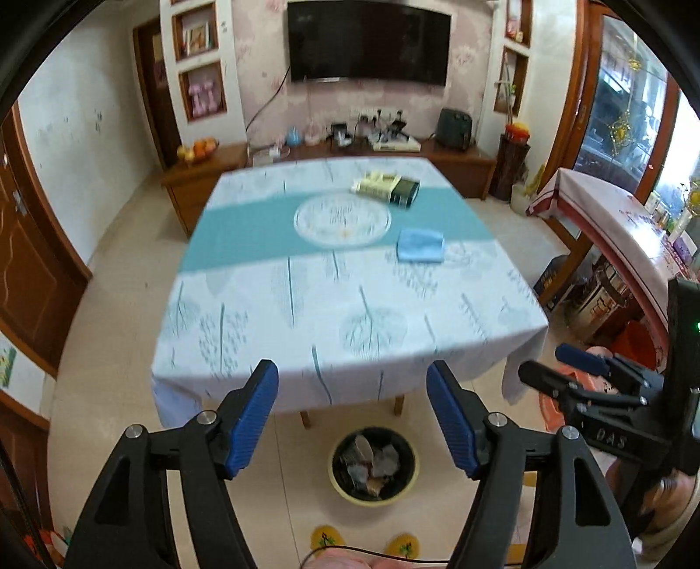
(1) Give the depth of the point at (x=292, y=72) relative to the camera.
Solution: 123.5 cm.
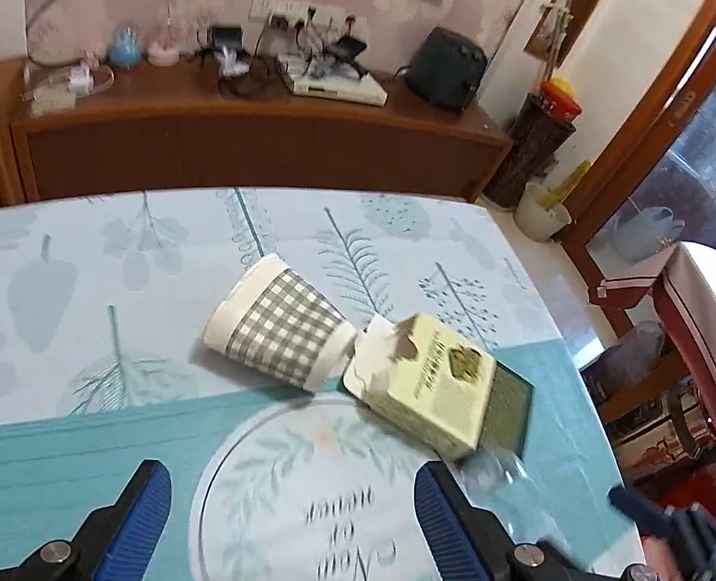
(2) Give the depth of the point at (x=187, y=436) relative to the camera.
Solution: 24.5 cm.
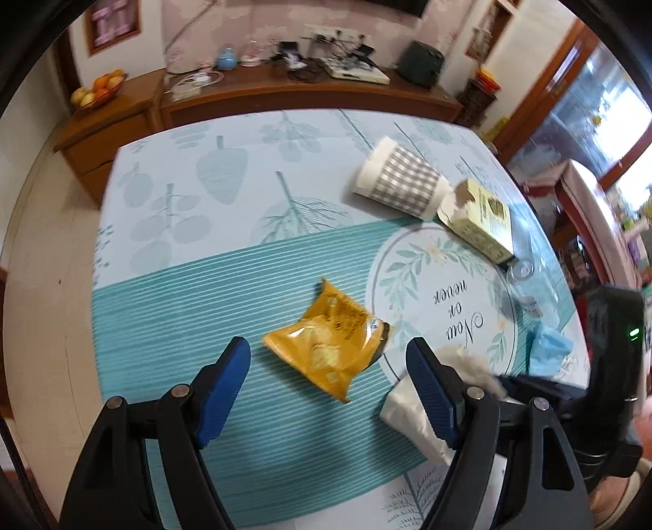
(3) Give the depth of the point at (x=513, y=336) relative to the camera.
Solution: 22.7 cm.
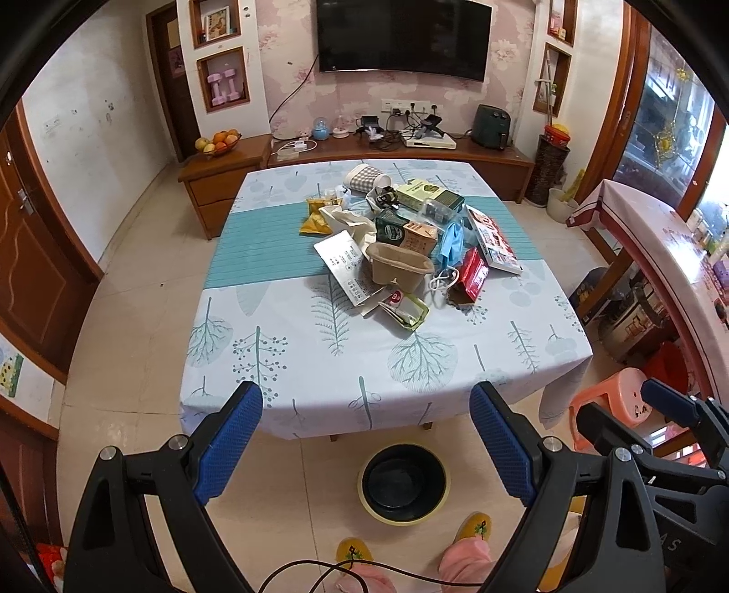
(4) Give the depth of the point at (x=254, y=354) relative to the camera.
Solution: 37.3 cm.
